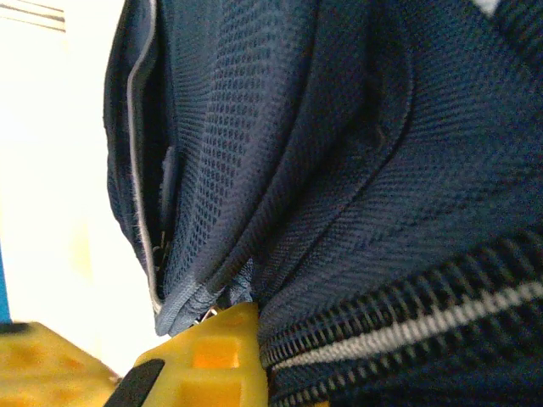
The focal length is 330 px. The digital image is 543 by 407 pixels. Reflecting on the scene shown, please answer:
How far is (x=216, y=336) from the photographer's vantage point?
73 mm

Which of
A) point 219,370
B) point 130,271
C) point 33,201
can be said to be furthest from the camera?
point 33,201

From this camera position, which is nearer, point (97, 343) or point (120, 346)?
point (120, 346)

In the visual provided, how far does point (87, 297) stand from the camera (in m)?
0.69

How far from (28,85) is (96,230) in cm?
30.0

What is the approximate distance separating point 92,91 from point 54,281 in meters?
0.38

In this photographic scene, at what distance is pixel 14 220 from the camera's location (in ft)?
1.98

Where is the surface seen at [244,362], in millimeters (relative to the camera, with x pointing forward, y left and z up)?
(63, 5, -30)

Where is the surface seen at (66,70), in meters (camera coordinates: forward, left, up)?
(0.648, 0.399, 0.261)

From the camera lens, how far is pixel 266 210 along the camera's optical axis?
81 millimetres

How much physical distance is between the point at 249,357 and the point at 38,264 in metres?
0.72

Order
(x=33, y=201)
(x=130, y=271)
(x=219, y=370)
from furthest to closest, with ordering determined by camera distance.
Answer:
(x=33, y=201) → (x=130, y=271) → (x=219, y=370)

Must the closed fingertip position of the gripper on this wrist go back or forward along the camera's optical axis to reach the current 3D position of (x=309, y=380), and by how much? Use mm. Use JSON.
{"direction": "back", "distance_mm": 36}

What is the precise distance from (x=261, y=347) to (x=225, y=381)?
12 millimetres

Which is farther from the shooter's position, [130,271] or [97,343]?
[97,343]

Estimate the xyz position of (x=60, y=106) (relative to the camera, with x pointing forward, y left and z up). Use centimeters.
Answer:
(64.4, 40.8, 19.0)

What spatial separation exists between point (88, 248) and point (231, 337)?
71.4 centimetres

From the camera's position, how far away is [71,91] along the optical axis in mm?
654

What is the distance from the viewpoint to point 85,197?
626 mm

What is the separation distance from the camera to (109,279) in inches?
22.14

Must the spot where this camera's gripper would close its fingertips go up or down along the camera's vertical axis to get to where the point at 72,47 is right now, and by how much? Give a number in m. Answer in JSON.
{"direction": "up", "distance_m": 0.303}

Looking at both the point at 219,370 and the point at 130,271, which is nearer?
the point at 219,370

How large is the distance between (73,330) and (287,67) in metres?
0.78

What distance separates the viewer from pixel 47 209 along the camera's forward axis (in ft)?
2.08

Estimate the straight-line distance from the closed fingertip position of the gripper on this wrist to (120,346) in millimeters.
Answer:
565

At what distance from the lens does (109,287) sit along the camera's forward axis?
22.34 inches

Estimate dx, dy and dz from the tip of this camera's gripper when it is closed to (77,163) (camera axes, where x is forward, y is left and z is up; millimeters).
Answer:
(554, 378, 113)
